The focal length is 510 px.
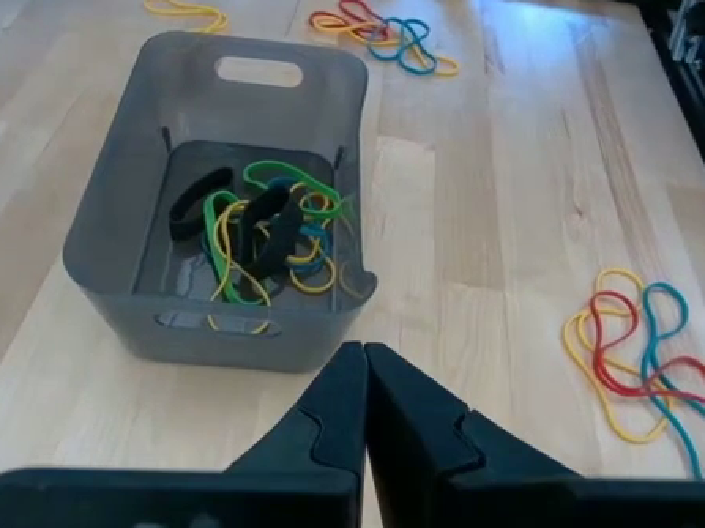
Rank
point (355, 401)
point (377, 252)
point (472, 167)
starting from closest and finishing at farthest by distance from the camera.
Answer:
point (355, 401), point (377, 252), point (472, 167)

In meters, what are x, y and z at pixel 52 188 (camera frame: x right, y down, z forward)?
(-0.200, -0.051, 0.322)

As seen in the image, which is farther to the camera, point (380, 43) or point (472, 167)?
point (380, 43)

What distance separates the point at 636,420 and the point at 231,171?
0.935 feet

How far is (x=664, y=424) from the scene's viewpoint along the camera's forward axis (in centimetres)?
30.7

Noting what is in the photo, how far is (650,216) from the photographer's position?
412 millimetres

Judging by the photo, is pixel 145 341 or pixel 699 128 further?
pixel 699 128

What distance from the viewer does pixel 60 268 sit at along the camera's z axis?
289 millimetres

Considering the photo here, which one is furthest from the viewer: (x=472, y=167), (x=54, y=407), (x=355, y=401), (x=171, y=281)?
(x=472, y=167)

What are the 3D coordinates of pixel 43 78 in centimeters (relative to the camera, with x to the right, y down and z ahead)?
(-24.5, -14.8, 38.2)

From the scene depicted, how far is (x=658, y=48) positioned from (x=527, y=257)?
369 mm

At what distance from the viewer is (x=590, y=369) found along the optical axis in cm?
32.0

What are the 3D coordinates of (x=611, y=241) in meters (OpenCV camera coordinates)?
(0.184, -0.015, 0.387)

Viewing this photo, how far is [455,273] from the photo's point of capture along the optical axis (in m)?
0.343

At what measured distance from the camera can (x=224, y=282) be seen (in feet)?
0.964

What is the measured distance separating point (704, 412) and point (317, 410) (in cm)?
32.9

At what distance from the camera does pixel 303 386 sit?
10.91 inches

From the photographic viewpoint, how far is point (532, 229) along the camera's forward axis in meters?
0.381

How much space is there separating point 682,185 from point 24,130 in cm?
51.1

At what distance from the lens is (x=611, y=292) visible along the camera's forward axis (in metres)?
0.358

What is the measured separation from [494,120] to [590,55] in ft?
0.563

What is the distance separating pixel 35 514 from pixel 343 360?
6.4 centimetres

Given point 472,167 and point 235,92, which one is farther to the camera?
point 472,167
